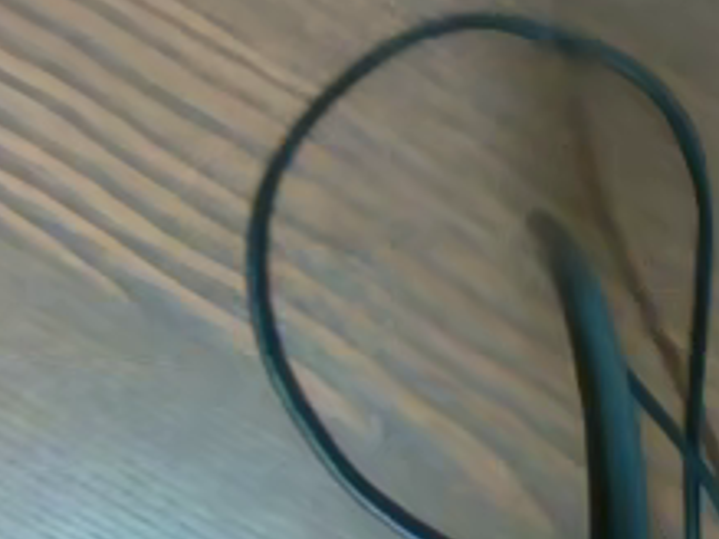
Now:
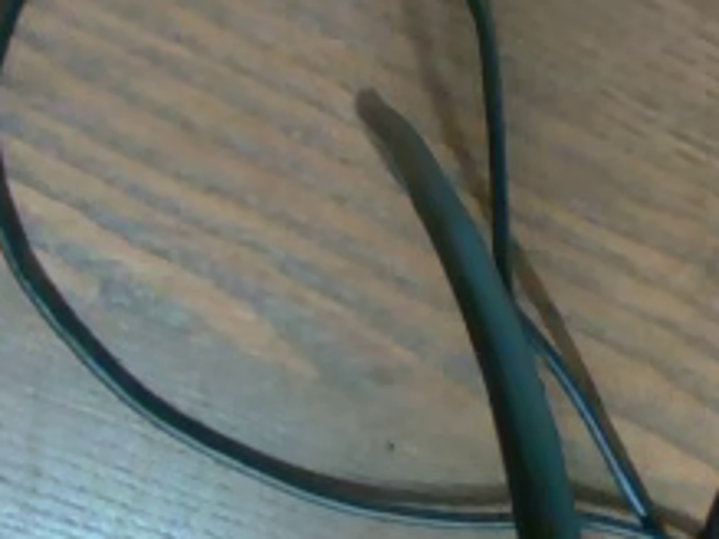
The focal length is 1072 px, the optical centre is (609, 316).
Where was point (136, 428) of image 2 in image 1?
out of view
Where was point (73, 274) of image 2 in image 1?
[354, 411]
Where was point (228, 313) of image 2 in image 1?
[485, 467]
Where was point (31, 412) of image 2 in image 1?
[305, 536]
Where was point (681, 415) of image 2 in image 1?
out of view
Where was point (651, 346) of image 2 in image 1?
out of view
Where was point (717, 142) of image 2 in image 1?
out of view
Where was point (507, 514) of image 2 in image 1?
out of view
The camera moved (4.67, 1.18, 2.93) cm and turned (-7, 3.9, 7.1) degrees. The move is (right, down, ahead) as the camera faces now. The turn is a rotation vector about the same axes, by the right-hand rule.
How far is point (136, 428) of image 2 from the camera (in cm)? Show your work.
In image 1: out of view, so can't triangulate
Depth by eye ≈ 27.5 cm
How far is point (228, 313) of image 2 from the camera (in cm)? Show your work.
In image 1: (485, 467)
Lens distortion: small
Without the rotation = (485, 467) rotated by (7, -3.9, -7.1) degrees = (424, 355)
Shift in x = 424 - 228 = 196 px
Pixels from centre = 424 - 609 = -185 px
Depth = (focal length * move right - pixels from centre * move ahead) / shift = (1072 * 4.67 - (-185) * 2.93) / 196 = (5006.24 - (-542.05)) / 196 = 5548.29 / 196 = 28.3 cm
